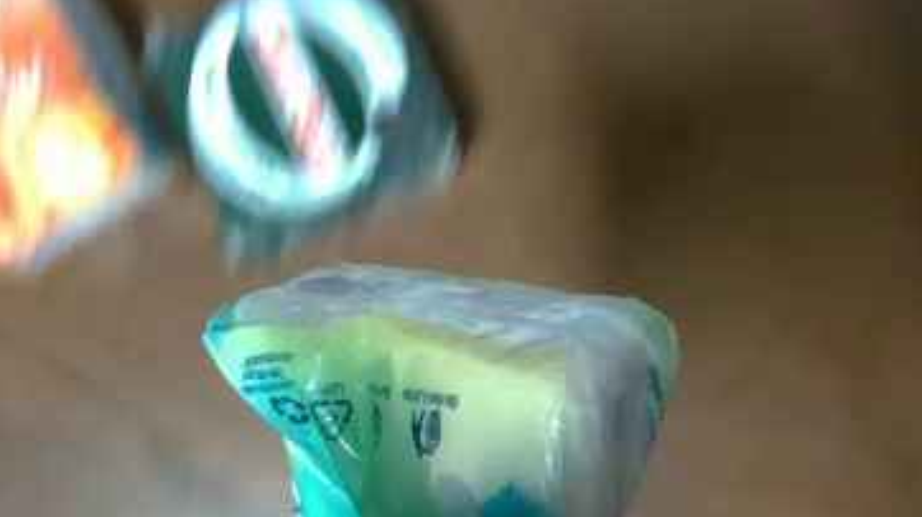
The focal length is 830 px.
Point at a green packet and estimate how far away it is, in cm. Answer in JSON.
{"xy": [312, 105], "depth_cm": 21.1}
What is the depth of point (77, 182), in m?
0.206
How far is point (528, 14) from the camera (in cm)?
23.4
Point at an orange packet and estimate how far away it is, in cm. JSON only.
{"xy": [1, 62], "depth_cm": 20.7}
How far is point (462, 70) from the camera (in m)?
0.234
